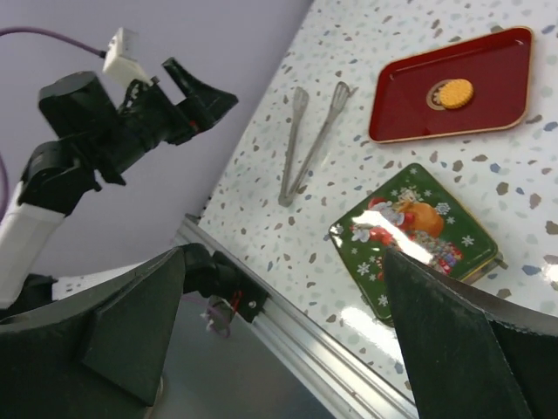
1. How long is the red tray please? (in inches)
roughly 9.2 inches
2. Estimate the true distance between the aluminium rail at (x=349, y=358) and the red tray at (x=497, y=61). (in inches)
roughly 19.8 inches
